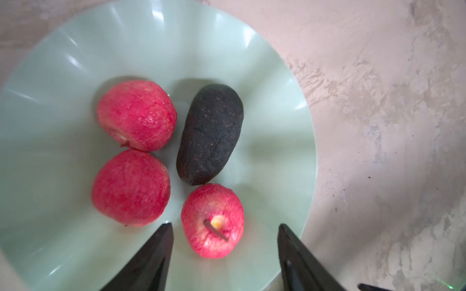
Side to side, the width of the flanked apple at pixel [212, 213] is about 54 mm.
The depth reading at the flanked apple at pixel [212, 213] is 131 mm.
